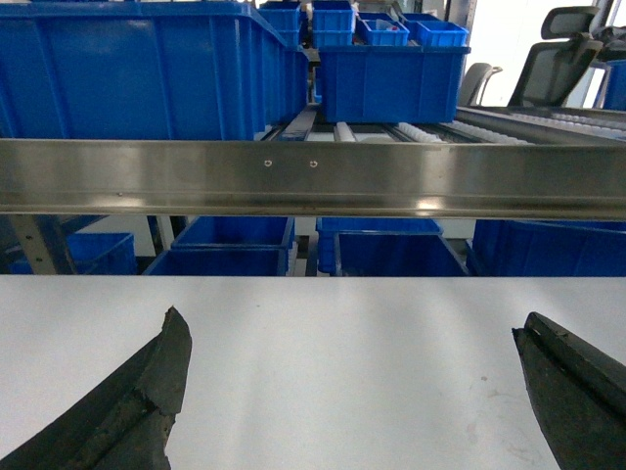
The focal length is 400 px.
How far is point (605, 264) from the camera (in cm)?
81.9
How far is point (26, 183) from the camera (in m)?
0.501
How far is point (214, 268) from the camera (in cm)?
112.5
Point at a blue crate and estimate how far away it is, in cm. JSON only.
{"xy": [375, 83], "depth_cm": 92.4}
